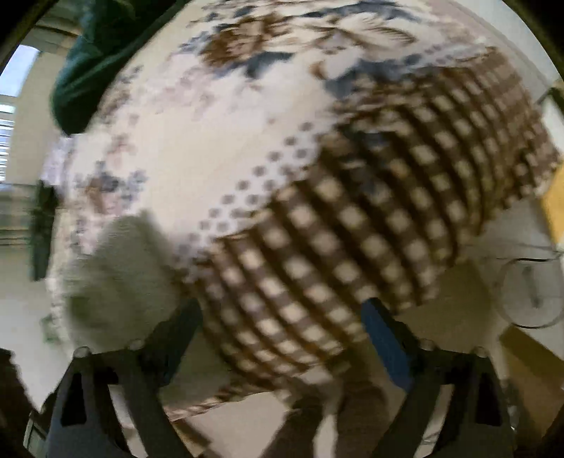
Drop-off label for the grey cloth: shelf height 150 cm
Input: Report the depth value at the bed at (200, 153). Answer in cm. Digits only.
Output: 21.2
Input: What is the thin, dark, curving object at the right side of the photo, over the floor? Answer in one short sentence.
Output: It looks like a cable or cord.
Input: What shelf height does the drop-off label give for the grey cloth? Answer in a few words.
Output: 150 cm
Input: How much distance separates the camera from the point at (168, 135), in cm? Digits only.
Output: 23.6
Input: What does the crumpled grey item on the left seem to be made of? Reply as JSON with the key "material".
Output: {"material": "fabric"}
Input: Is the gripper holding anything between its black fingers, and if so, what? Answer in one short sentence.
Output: No, there is nothing between the gripper's fingers.
